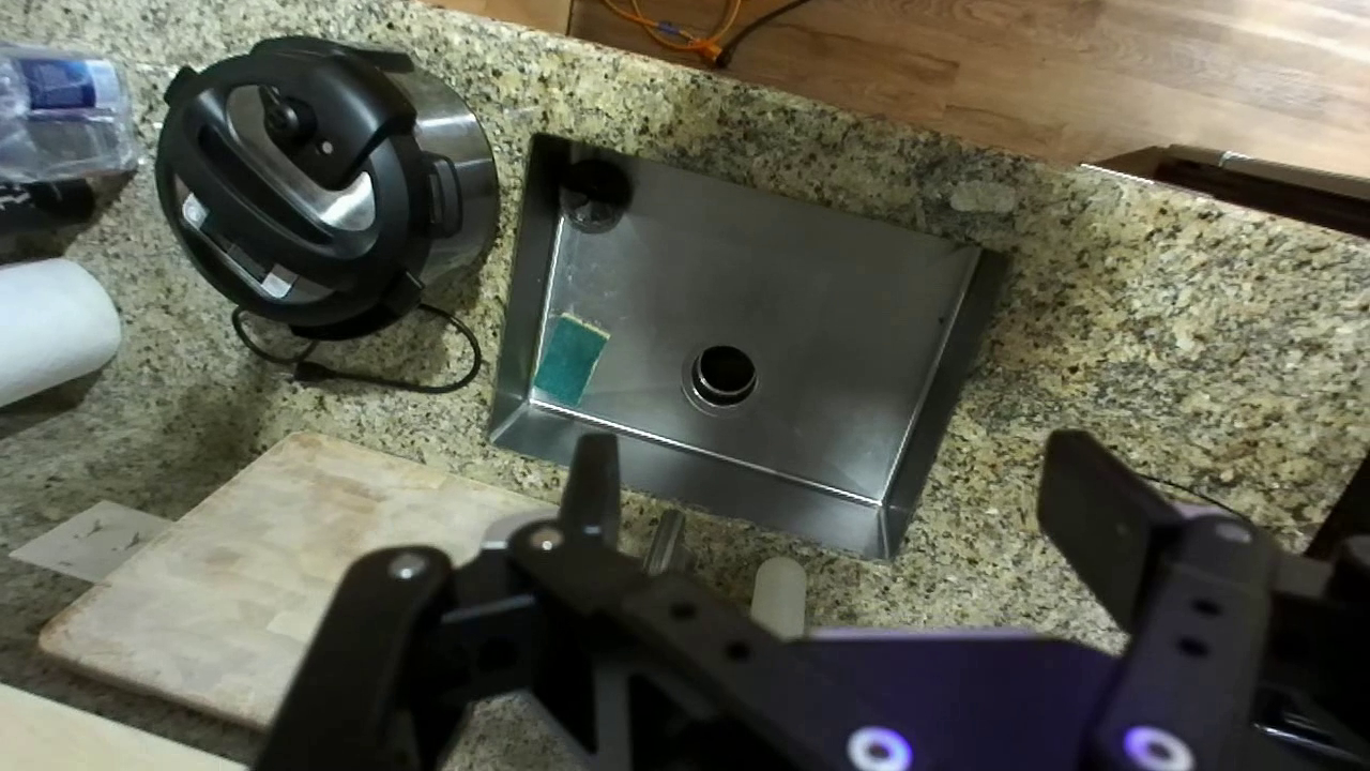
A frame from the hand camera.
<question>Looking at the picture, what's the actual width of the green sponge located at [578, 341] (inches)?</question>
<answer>2.8</answer>
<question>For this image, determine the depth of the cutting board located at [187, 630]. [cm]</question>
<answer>69.5</answer>
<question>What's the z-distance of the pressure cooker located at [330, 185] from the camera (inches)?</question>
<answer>24.5</answer>
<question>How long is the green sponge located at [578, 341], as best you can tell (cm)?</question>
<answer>11.6</answer>
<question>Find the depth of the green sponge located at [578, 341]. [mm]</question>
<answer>1044</answer>
